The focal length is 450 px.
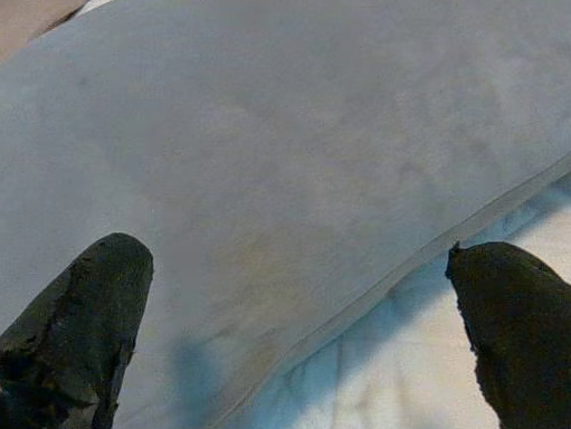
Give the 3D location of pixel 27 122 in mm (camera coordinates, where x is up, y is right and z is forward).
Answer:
(38, -107, 184)

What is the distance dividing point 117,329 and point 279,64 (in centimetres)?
14.1

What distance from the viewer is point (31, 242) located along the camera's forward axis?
155mm

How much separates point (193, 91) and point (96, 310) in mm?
128

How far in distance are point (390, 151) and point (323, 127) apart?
27 mm

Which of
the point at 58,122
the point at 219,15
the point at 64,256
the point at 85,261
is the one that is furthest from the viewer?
the point at 219,15

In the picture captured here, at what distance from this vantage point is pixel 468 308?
95 mm

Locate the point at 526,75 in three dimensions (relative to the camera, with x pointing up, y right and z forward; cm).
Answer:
(6.2, 10.8, 20.8)

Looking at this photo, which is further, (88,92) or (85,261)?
(88,92)

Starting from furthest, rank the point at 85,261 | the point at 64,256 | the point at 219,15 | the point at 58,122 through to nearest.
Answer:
the point at 219,15
the point at 58,122
the point at 64,256
the point at 85,261

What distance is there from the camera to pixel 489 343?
3.39 inches

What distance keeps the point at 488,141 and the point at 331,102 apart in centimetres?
6.9

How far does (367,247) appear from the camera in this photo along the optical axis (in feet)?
0.539

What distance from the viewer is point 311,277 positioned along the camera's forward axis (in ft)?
0.511

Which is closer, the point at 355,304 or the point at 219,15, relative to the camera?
the point at 355,304

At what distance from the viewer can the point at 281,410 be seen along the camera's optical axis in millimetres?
224

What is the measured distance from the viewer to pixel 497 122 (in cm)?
19.5

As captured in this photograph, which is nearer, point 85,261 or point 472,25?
point 85,261

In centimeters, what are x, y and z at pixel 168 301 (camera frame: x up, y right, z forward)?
(-2.8, -3.7, 14.3)

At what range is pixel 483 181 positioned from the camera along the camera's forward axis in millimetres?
190

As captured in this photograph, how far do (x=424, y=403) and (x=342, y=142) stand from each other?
135 millimetres

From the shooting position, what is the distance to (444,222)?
18.1 centimetres

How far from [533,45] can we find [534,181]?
0.207ft
